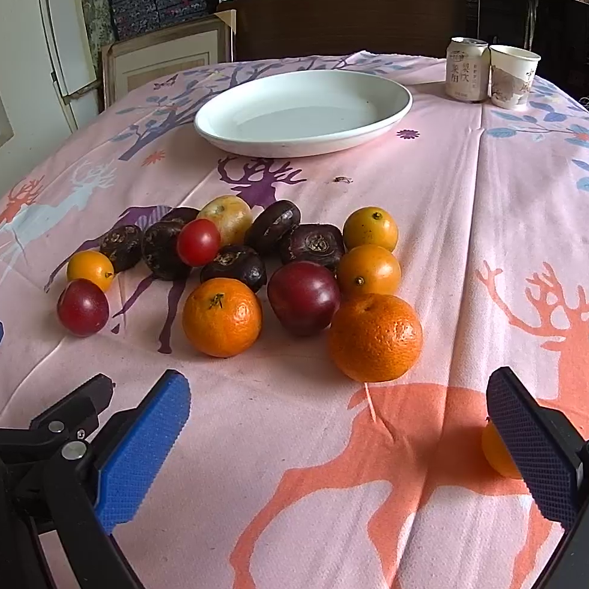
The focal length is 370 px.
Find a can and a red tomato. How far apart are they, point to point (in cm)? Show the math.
Can: pixel (466, 68), depth ≈ 44.0 cm
Red tomato: pixel (199, 239), depth ≈ 22.5 cm
Gap in the image plane ≈ 37.1 cm
Depth gap = 44.0 - 22.5 = 21.5 cm
Total distance = √(gap in the image plane² + depth gap²) = √(37.1² + 21.5²) = 42.9 cm
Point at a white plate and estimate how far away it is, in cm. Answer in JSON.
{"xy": [306, 112], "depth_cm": 44.4}
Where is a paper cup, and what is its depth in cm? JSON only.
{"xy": [513, 66], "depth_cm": 40.2}
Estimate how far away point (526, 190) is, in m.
0.301
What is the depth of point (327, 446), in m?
0.162
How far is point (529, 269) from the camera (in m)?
0.238
